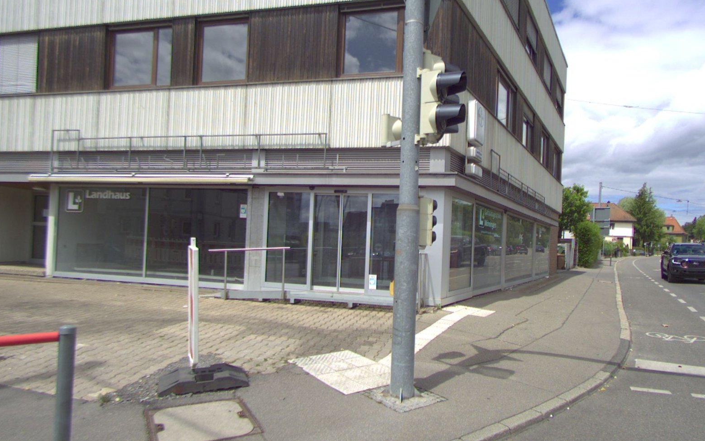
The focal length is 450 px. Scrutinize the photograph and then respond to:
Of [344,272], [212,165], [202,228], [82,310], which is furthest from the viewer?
[202,228]

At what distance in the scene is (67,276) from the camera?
11441mm

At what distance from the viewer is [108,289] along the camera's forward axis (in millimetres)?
9590

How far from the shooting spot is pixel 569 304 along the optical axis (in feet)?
34.4

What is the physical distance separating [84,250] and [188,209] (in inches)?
180

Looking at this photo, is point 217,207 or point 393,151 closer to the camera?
point 393,151

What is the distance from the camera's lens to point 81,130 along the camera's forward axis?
37.1 feet

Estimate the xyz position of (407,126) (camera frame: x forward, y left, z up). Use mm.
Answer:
(4251, -526, 850)

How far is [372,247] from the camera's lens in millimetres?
21754

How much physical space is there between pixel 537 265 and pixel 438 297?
1033cm

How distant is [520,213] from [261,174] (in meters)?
9.17

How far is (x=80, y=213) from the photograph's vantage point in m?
12.3

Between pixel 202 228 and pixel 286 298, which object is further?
pixel 202 228

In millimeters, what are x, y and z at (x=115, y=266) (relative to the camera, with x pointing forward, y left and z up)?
(13403, 6947, -1302)

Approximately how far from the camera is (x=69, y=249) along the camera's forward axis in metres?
11.9

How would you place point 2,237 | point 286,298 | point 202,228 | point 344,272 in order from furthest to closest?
point 202,228
point 2,237
point 344,272
point 286,298

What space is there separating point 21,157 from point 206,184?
18.0 ft

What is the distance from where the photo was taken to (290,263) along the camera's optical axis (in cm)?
988

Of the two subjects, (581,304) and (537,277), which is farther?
(537,277)

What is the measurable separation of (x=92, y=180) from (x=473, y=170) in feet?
28.3

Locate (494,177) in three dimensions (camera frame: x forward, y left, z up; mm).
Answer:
(12004, -3831, 1115)

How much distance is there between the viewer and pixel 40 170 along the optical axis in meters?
11.8

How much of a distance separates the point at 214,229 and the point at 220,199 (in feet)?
4.04
